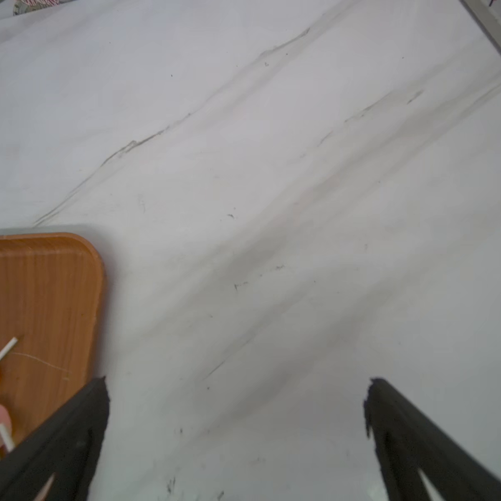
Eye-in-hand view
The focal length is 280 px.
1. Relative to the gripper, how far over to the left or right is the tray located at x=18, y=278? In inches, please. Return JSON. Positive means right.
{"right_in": -5.8}
